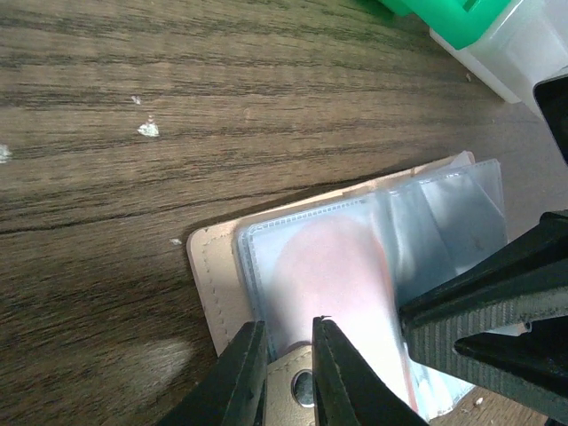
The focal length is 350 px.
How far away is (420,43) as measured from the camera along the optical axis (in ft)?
0.577

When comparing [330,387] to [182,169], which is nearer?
[330,387]

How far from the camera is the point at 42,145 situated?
7.7 centimetres

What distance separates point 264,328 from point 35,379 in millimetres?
50

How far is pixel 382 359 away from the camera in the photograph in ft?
0.415

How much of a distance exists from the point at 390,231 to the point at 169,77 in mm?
95

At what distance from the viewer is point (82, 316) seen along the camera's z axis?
0.078 metres

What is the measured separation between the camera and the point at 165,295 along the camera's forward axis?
0.089 meters

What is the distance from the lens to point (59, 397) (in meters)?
0.074

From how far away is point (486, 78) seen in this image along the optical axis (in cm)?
20.6

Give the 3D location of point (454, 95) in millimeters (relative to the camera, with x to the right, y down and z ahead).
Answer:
(93, -67, 193)

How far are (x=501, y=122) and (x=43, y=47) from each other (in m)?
0.248

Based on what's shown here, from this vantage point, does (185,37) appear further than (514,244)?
No

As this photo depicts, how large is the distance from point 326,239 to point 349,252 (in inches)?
0.45

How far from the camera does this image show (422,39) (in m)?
0.178

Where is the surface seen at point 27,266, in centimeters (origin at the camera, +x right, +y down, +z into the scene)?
(-5.5, 1.1, 7.3)

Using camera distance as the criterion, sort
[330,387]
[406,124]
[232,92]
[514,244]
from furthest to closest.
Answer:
[406,124] > [514,244] > [232,92] > [330,387]

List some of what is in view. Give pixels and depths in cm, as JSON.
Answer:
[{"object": "table", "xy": [133, 177], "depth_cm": 8.7}]
